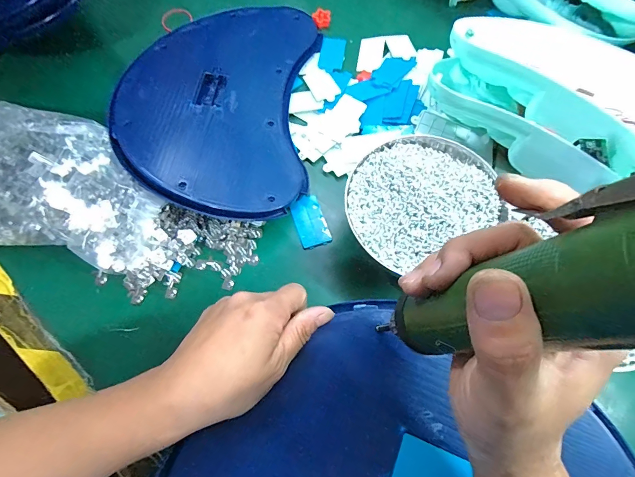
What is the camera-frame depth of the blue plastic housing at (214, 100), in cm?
42.2
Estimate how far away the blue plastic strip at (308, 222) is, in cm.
38.3
